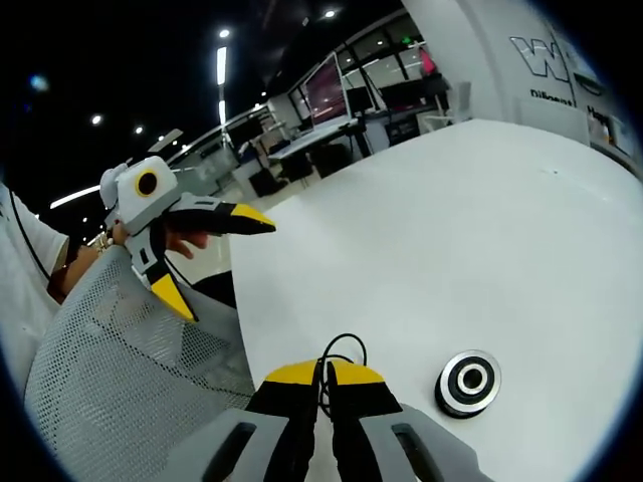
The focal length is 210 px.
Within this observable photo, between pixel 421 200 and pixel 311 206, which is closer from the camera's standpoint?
pixel 421 200

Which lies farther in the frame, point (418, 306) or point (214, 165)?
point (214, 165)

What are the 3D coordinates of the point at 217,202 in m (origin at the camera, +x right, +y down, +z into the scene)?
(-0.113, -0.056, 0.201)

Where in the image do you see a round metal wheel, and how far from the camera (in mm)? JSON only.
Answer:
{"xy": [469, 382], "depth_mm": 86}

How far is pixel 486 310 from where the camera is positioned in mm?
131

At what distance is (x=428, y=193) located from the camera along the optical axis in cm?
29.8

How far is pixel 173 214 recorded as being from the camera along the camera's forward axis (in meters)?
0.184

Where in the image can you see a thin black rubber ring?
(347, 336)

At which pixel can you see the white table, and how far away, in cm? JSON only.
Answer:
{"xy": [452, 231], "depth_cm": 21.5}

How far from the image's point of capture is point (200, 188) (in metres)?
4.452

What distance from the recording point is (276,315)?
220mm

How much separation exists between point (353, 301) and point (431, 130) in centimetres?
186.5

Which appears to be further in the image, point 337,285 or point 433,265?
point 337,285

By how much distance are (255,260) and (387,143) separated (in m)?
1.970

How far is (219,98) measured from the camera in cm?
316.2

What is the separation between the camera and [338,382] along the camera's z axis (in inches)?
3.15

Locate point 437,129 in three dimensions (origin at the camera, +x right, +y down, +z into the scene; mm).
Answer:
(963, -1071, 1388)

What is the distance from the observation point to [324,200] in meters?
0.420

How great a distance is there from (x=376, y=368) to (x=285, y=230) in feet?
0.953

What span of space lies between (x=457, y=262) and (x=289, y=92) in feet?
19.348
